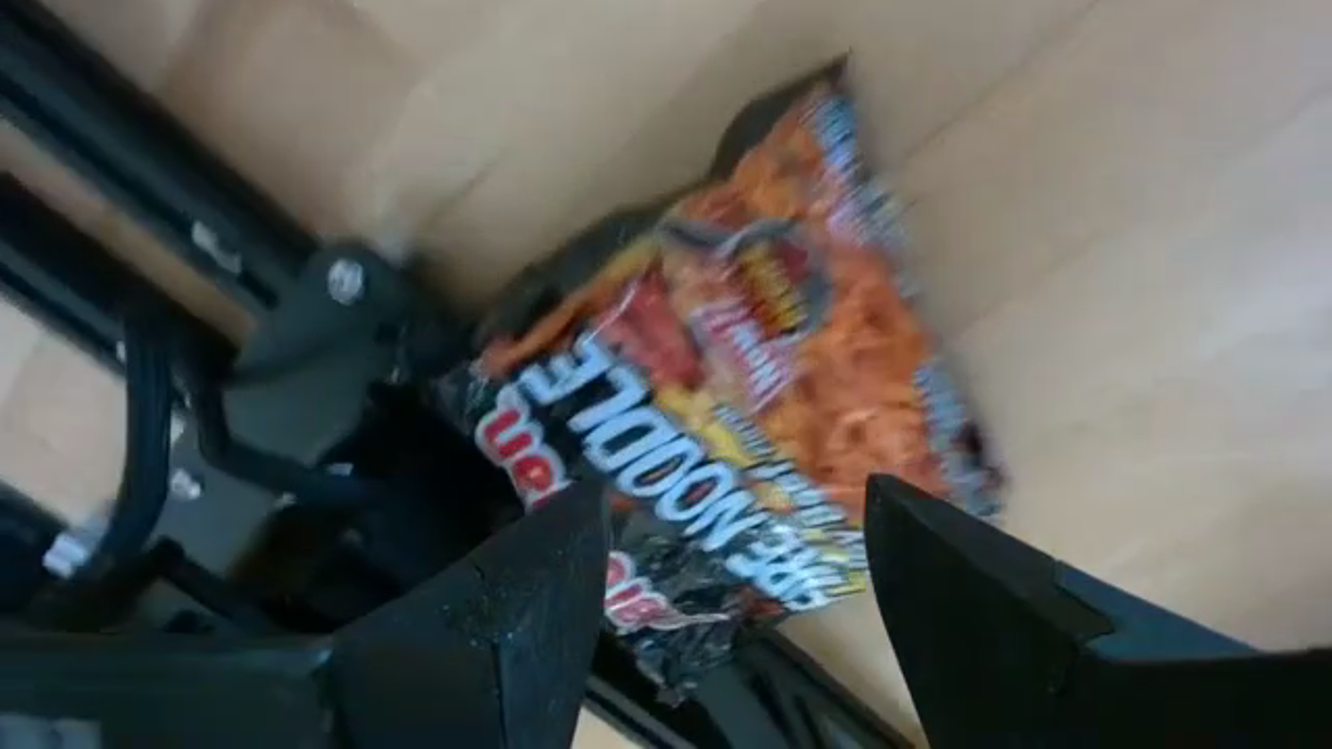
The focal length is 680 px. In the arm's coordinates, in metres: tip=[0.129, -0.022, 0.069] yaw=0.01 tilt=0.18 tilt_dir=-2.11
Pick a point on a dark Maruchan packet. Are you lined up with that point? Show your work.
Dark Maruchan packet: pixel (704, 373)
Spot straight below the gripper: (737, 393)
Gap right in the image ≈ -0.007 m
Gap up in the image ≈ 0.004 m
Image right, in the arm's axes = (cos(yaw), sin(yaw)) = (cos(0.01), sin(0.01)) = (1.000, 0.010)
Image up, in the arm's axes = (-sin(yaw), cos(yaw)) = (-0.010, 1.000)
Move = gap right × image right + gap up × image up = -0.007 × (1.000, 0.010) + 0.004 × (-0.010, 1.000) = (-0.007, 0.004) m
New position = tip + move = (0.129, -0.022) + (-0.007, 0.004) = (0.122, -0.018) m
Distance to move = √((-0.007)² + 0.004²) = 0.008 m
Lined up (within 0.02 m)? 0.008 < 0.02, so yes
